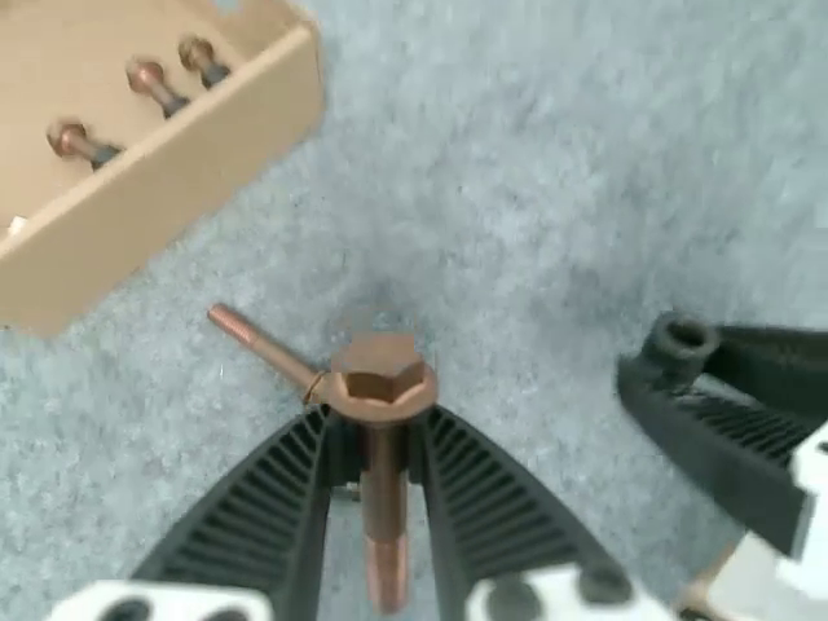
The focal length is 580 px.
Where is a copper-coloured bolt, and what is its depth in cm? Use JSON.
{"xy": [197, 52], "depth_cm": 32.8}
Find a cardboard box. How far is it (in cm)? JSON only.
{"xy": [96, 225], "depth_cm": 25.4}
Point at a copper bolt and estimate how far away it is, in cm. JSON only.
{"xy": [381, 384], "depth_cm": 11.2}
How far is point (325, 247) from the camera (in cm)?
31.3
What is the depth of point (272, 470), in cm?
10.5
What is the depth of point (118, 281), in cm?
29.5
